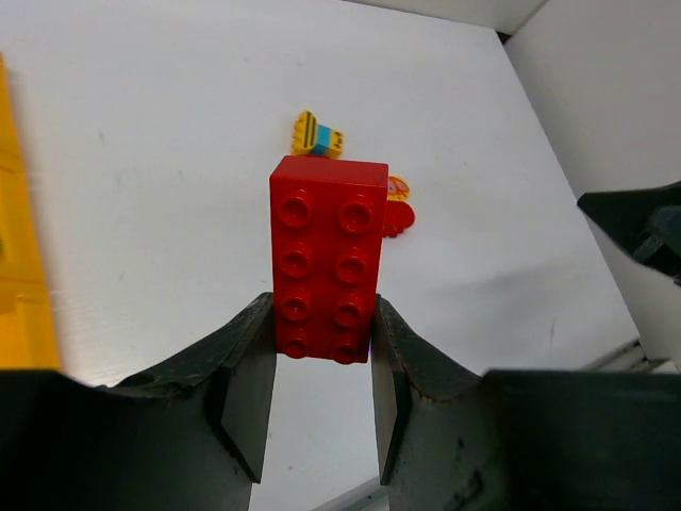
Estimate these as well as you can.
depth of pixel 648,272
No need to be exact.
It's about 30 inches away.

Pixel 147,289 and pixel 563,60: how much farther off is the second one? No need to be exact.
Looks like 17 inches.

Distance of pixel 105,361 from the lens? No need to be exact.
The depth is 15 inches.

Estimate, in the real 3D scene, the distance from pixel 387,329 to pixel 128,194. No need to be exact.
About 16 inches, straight-line.

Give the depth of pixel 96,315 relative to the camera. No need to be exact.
I'd estimate 15 inches.

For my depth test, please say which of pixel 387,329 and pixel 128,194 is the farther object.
I think pixel 128,194.

